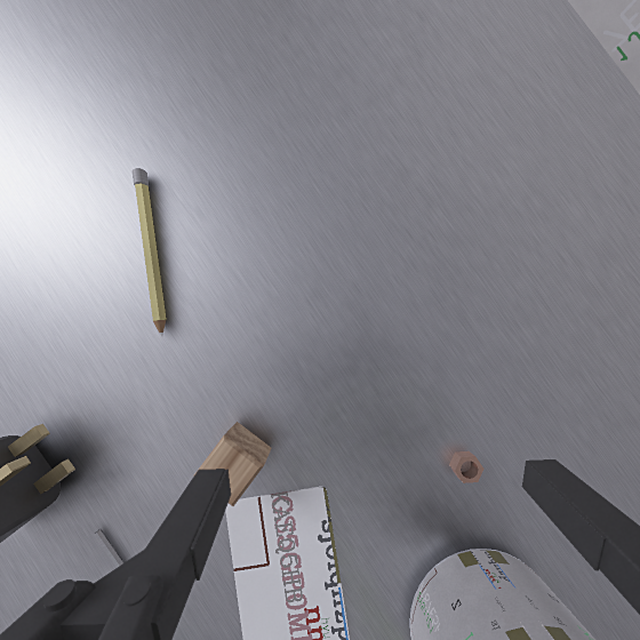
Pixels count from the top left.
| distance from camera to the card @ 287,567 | 0.15 m |
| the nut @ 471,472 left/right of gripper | Right |
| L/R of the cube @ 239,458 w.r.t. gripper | Left |
